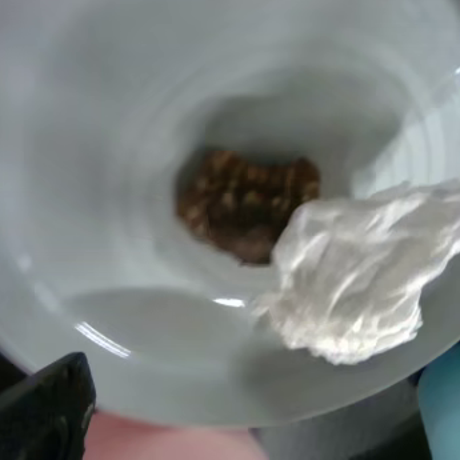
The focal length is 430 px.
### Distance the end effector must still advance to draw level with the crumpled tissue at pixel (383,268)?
about 28 mm

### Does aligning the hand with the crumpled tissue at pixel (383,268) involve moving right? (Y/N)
Y

